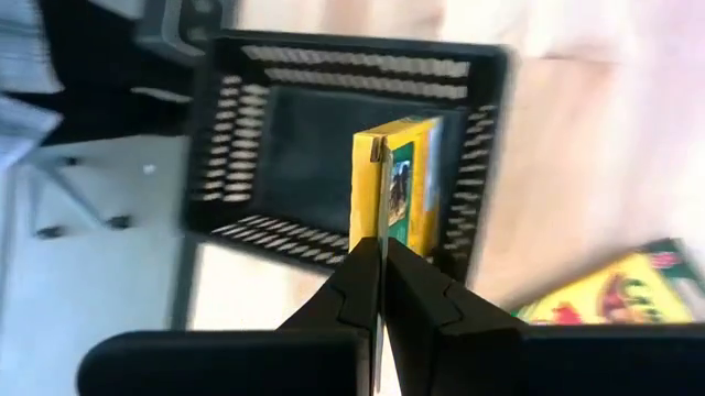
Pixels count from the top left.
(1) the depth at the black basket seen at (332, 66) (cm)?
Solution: 19.7 cm
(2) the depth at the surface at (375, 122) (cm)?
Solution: 21.7 cm
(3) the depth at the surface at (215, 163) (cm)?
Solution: 21.0 cm
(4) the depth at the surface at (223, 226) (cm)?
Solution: 20.7 cm
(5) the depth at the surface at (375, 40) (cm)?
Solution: 16.9 cm
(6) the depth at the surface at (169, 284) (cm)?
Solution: 86.1 cm
